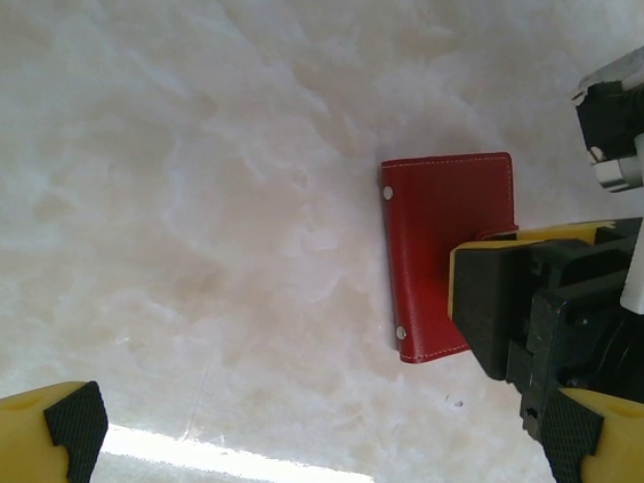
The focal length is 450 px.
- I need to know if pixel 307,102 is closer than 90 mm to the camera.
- No
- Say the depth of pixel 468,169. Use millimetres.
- About 235 mm
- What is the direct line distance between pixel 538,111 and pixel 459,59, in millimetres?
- About 63 mm
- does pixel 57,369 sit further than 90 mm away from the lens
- Yes
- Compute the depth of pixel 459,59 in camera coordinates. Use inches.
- About 10 in
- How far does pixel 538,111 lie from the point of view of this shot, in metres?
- About 0.27 m
